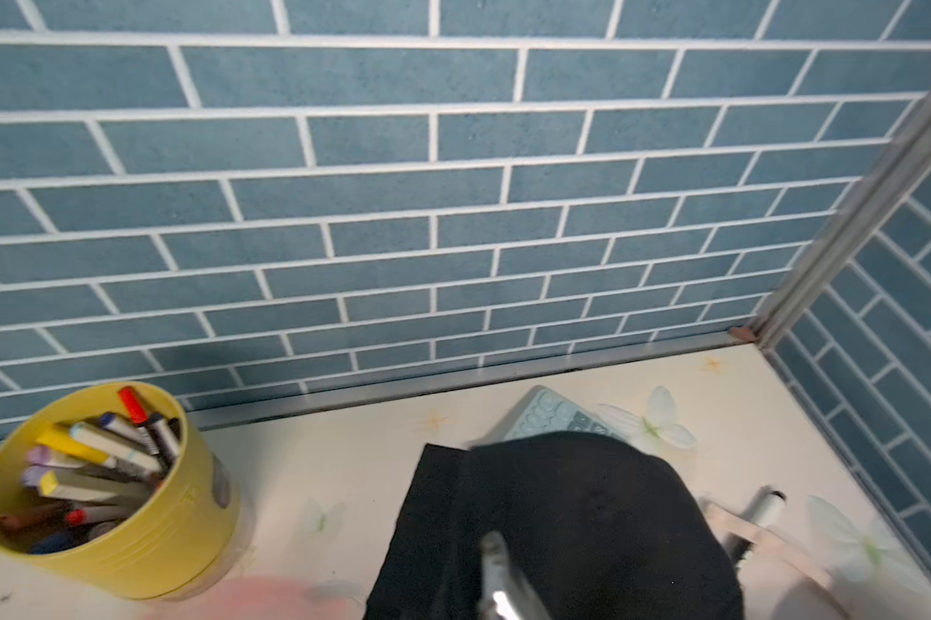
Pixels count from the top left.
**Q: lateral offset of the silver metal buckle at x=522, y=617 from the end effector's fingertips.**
right by 0.8cm

